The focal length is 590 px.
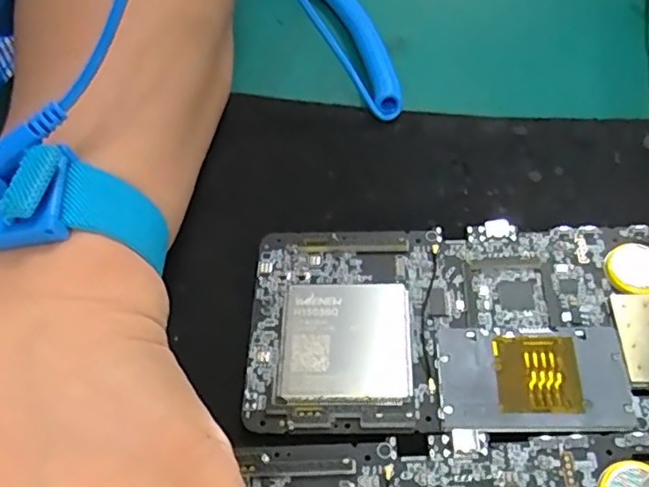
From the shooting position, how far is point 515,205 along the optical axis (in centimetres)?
22.9

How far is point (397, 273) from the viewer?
0.21m

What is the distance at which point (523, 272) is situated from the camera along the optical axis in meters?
0.20

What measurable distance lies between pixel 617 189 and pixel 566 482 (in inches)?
4.50

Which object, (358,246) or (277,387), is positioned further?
(358,246)

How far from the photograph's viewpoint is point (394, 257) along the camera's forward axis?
8.33 inches

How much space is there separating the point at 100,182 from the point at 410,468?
120 mm

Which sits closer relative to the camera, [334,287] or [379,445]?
[379,445]

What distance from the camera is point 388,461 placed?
0.17m

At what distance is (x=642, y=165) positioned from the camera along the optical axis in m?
0.23

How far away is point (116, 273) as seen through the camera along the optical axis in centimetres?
16.2

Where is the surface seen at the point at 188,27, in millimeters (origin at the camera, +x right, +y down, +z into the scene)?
(-47, -75, 208)

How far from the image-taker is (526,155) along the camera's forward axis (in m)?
0.24

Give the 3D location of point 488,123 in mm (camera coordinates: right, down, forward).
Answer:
(71, -52, 253)

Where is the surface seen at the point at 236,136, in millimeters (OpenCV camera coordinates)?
(-36, -45, 249)

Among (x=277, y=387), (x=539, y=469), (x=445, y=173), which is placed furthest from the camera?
(x=445, y=173)

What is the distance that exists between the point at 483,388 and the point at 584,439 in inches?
1.24

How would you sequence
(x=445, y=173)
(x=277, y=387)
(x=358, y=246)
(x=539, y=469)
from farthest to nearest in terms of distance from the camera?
1. (x=445, y=173)
2. (x=358, y=246)
3. (x=277, y=387)
4. (x=539, y=469)

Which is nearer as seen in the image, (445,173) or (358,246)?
(358,246)

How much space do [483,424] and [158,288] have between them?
0.10 metres

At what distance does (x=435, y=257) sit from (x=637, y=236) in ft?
0.23

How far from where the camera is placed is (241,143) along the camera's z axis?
24.7 cm

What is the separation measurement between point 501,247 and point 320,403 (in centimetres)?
8.5
